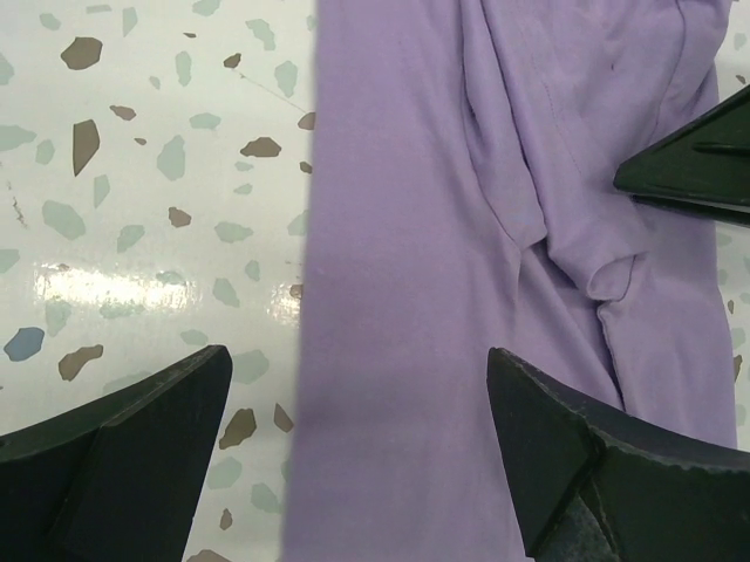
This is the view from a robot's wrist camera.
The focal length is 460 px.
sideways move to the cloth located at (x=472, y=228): 2 in to the right
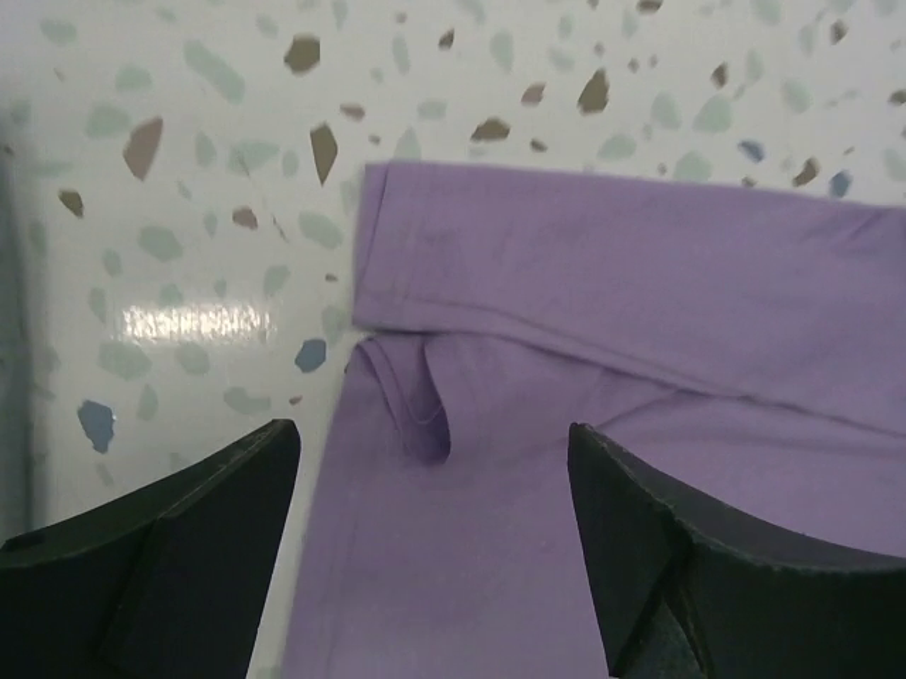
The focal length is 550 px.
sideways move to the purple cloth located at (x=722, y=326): 6 in to the right
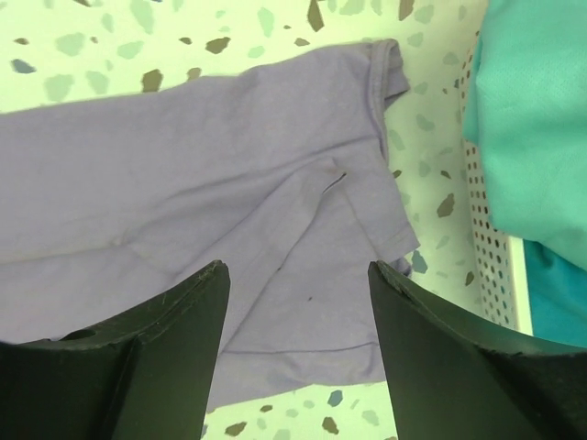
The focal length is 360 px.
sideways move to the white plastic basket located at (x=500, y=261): 6 in to the right
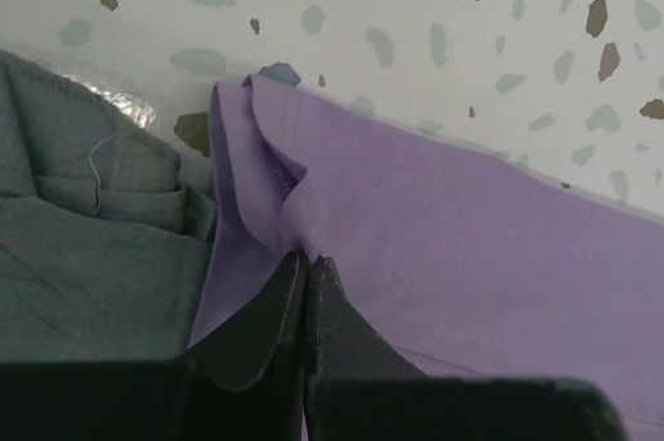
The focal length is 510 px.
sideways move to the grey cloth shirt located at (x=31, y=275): 3 in to the left
